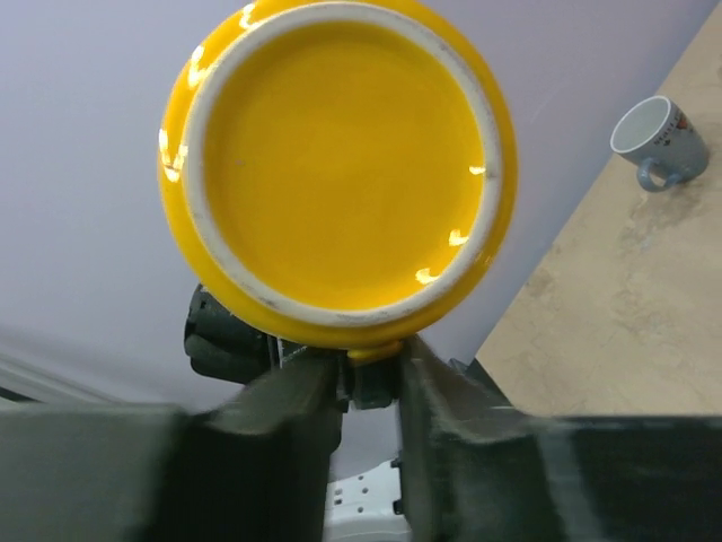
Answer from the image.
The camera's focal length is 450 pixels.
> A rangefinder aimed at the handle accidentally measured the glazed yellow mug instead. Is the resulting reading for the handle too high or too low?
too low
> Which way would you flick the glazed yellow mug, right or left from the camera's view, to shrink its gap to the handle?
right
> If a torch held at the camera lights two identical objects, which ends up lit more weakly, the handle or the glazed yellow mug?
the handle
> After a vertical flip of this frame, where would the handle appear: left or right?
right
